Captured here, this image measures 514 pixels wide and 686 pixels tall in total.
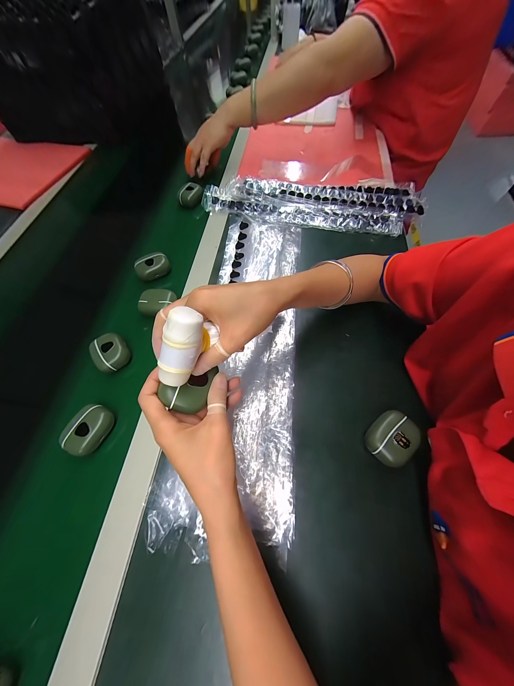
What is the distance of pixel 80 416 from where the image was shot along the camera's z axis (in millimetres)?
284

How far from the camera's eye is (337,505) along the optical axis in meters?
0.243

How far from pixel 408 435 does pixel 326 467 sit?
0.325 feet

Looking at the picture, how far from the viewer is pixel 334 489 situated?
0.822 ft

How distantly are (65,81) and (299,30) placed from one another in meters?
0.789

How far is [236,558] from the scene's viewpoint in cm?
15.6

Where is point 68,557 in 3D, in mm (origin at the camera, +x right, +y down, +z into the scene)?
(-489, 557, 574)

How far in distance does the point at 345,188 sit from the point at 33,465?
1116 millimetres

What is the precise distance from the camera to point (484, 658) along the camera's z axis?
14.3cm

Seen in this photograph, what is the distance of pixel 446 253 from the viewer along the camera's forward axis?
225mm

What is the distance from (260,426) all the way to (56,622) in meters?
0.687

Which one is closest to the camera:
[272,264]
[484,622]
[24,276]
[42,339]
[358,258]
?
[484,622]

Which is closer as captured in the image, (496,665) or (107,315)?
(496,665)

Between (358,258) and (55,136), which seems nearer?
(358,258)

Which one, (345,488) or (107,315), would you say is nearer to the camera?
(345,488)

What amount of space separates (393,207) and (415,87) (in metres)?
0.299

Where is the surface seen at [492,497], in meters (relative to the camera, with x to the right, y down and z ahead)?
(0.160, 0.105, 0.151)

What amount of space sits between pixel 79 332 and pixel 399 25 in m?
1.117

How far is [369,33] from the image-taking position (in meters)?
0.397

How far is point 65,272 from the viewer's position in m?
0.715

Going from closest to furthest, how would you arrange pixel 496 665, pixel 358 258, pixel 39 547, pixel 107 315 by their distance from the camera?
pixel 496 665 → pixel 358 258 → pixel 39 547 → pixel 107 315

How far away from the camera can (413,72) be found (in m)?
0.448

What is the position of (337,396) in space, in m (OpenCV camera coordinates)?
(0.109, 0.072, 0.300)
